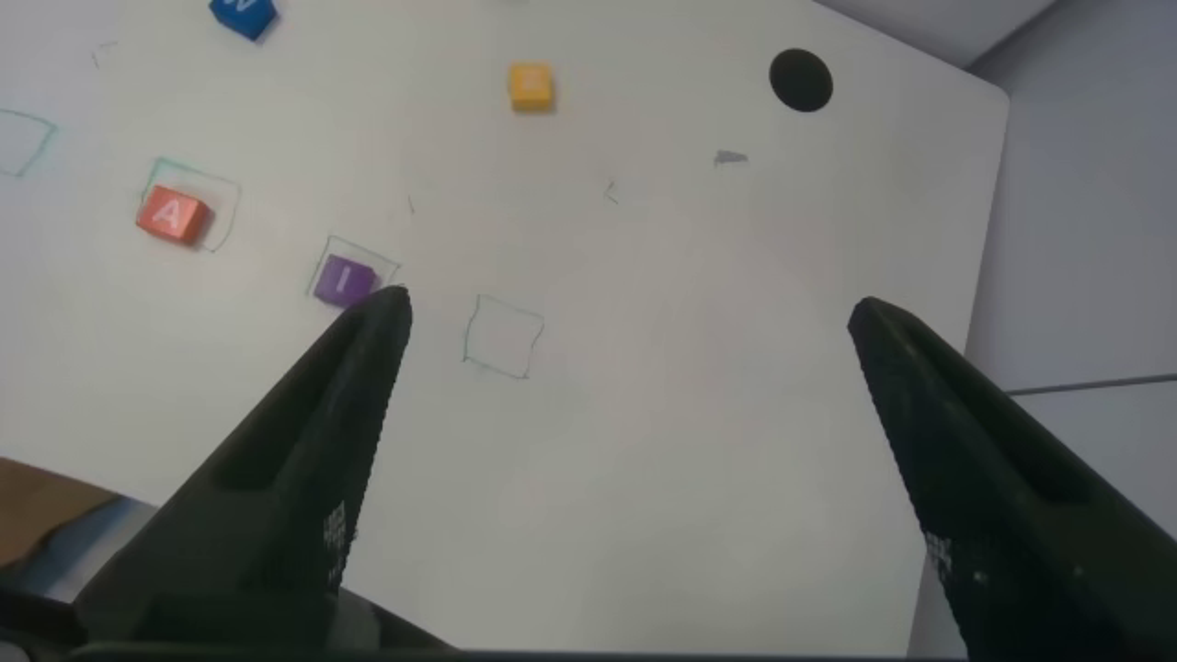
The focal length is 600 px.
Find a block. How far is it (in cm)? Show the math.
Location: (173, 214)
Opposite edges: (166, 237), (181, 193)
Size in pixels = √((181 - 166)² + (237 - 193)²) = 46 px
Real size ≈ 3.0 cm
Distance from the camera = focal length × real size / size in pixels = 600 × 3.0 / 46 = 39.1 cm
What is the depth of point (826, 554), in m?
0.44
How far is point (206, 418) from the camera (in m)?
0.38
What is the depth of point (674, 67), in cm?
48.6
